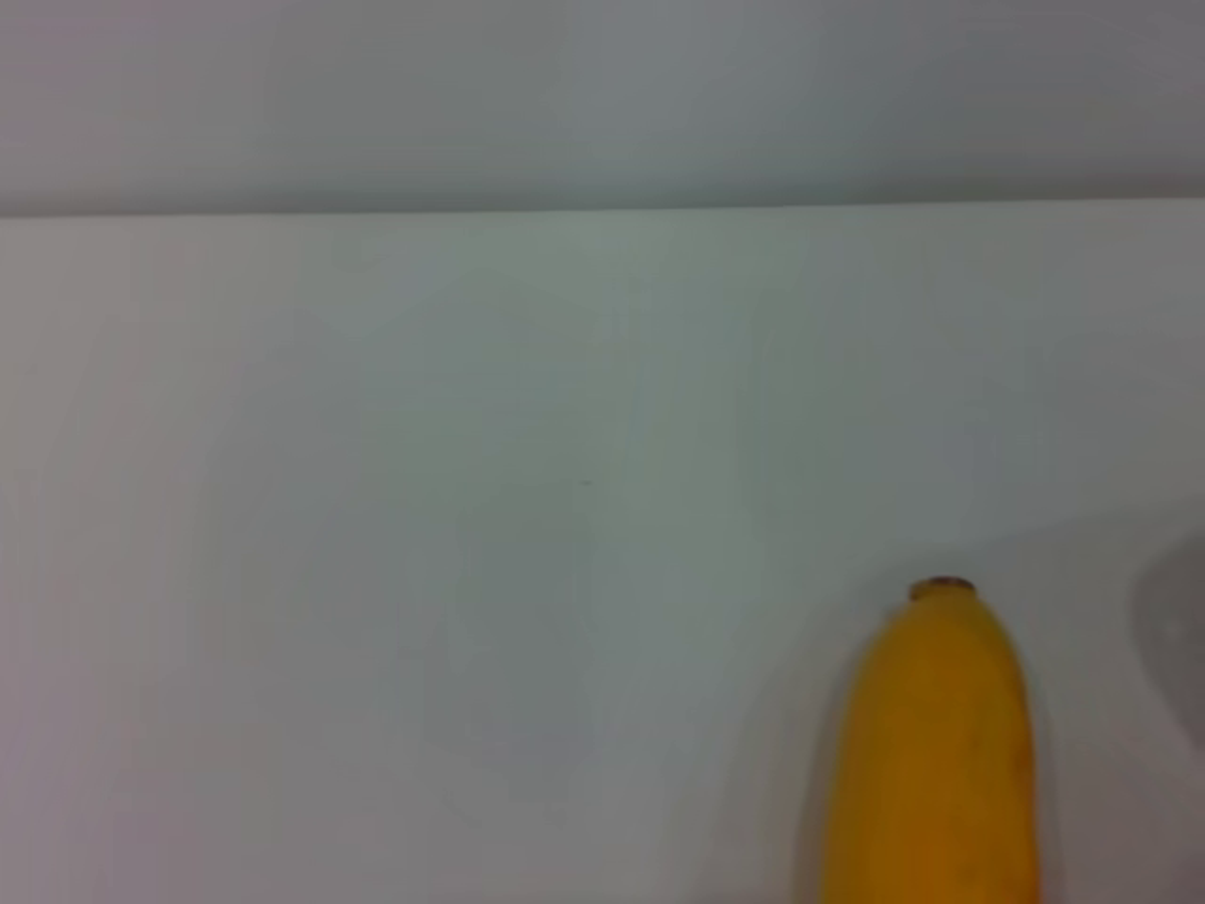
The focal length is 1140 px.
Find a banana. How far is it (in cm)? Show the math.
Pixel: (938, 756)
Endpoints: (840, 741), (1030, 741)
Size in pixels = 1030 - 840 = 190 px
True size: about 4.2 cm
Depth = focal length * true size / size in pixels = 1140 * 4.2 / 190 = 25.2 cm
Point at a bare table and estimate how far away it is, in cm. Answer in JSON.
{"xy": [377, 565], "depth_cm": 31.2}
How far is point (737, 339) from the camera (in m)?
0.373
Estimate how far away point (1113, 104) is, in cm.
41.8
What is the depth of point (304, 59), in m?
0.368
